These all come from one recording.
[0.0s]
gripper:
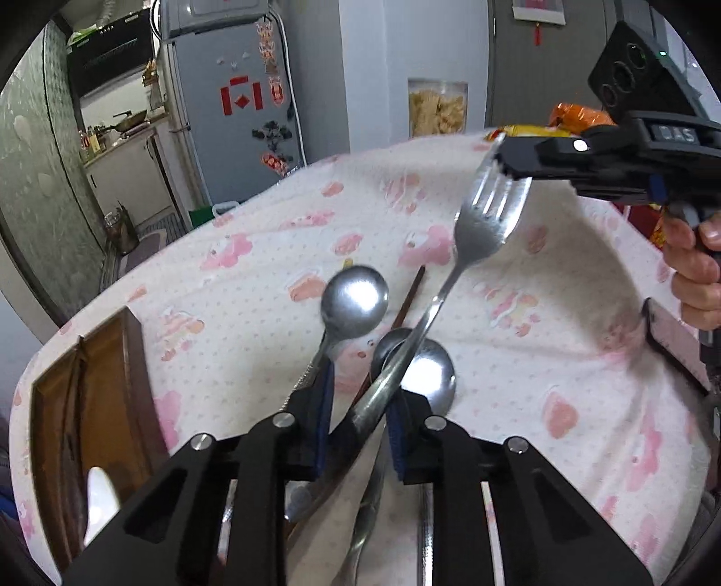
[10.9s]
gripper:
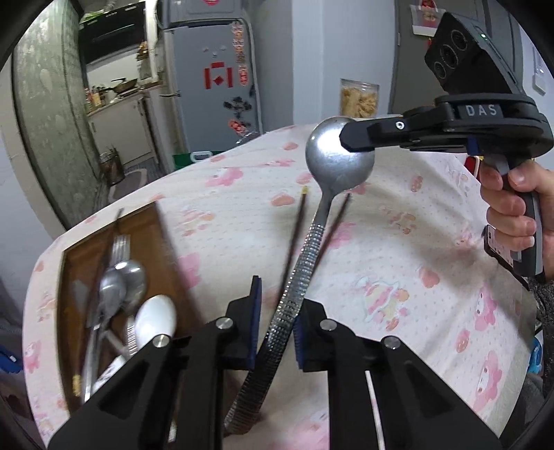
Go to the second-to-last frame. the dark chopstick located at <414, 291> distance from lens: 214 mm.
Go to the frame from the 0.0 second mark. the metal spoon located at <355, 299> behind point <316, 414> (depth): 96 mm.
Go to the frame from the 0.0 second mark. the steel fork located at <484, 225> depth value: 124 mm.
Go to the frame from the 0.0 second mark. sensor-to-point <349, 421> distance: 101 mm.
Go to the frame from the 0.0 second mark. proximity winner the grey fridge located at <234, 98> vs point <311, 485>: Point <311, 485>.
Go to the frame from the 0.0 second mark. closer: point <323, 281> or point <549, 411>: Point <549, 411>.
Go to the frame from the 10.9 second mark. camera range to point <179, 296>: 159 mm.
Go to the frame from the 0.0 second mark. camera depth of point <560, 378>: 149 mm.
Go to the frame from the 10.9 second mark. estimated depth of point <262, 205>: 284 mm.
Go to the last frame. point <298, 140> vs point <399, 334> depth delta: 273 mm.
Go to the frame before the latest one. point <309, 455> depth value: 68 mm.
